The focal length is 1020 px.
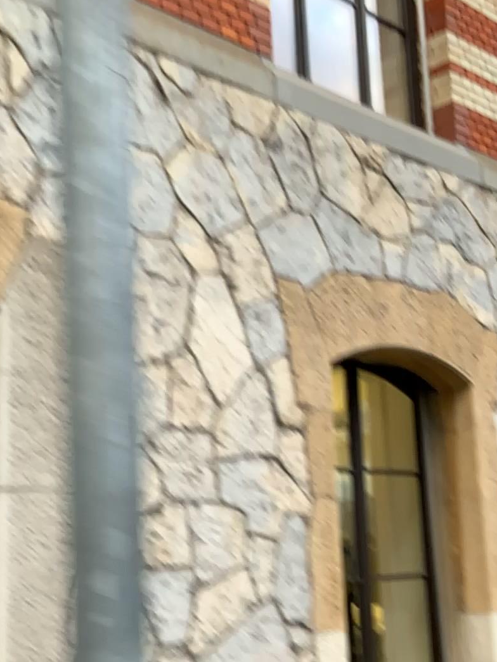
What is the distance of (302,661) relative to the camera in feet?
15.5

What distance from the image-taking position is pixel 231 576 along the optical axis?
4494 millimetres

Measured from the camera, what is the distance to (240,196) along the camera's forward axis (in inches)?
198

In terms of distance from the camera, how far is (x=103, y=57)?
3.71ft

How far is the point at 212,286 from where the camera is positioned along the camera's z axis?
471 cm

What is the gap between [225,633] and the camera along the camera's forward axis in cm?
443

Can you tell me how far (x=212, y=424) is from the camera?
179 inches

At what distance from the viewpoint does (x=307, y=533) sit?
489 centimetres
